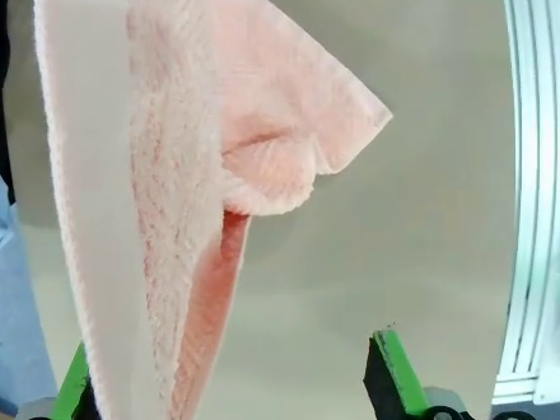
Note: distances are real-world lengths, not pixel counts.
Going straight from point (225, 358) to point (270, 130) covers 0.275 meters.
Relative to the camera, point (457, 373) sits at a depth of 0.510 meters.
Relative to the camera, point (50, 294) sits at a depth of 0.546 meters.
